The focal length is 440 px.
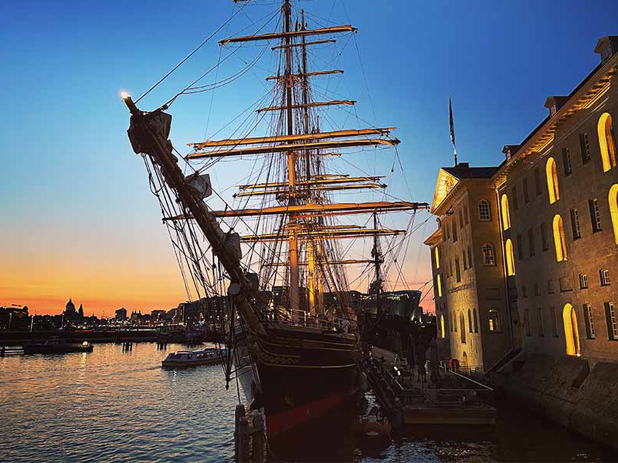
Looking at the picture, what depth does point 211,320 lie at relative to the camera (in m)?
18.2

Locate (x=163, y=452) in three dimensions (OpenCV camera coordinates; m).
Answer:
(-7.25, 10.99, 21.37)

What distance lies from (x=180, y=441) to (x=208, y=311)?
35.1 ft

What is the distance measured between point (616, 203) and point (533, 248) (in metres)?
8.13

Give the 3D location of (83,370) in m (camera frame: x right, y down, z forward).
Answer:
(-31.12, 19.19, 58.79)

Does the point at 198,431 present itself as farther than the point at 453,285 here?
No

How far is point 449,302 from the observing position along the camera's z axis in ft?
124

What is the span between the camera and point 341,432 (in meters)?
21.6

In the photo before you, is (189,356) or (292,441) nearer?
(292,441)

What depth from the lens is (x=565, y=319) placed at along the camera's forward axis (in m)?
22.3

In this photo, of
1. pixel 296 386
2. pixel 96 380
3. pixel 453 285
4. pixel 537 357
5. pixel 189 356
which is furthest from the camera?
pixel 189 356

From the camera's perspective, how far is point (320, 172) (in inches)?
1937

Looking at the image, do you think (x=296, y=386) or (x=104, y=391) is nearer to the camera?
(x=296, y=386)

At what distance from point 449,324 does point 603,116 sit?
23.0m

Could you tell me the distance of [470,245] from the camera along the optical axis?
1243 inches

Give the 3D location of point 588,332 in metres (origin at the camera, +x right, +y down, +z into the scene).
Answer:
(12.54, 4.54, 20.07)

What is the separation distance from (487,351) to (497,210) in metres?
9.73

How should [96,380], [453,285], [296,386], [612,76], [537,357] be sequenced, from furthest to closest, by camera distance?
[96,380] > [453,285] > [537,357] > [296,386] > [612,76]

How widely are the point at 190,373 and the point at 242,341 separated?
4022 centimetres

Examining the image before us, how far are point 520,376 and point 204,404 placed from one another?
23.8 meters

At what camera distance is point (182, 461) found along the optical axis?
19875 millimetres

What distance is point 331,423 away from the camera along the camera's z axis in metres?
23.2

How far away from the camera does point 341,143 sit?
30402 mm
